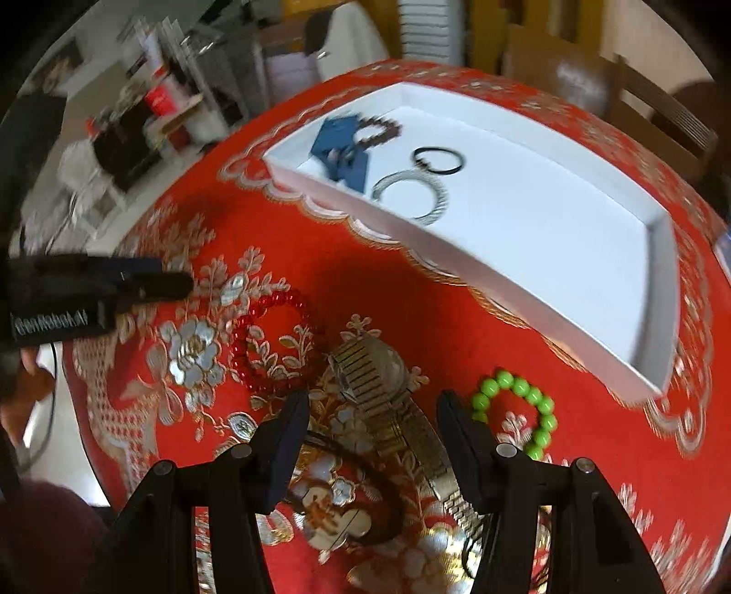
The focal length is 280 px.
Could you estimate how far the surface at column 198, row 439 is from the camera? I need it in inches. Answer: Its depth is about 5.5 inches.
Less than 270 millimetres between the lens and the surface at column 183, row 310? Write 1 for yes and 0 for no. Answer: 1
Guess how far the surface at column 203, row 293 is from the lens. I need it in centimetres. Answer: 18.4 centimetres, roughly.
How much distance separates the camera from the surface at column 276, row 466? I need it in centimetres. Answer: Roughly 7.5 centimetres from the viewpoint.
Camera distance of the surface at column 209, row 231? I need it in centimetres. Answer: Looks like 21.3 centimetres.
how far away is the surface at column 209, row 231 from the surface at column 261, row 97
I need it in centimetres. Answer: Around 228.5 centimetres, point to point.
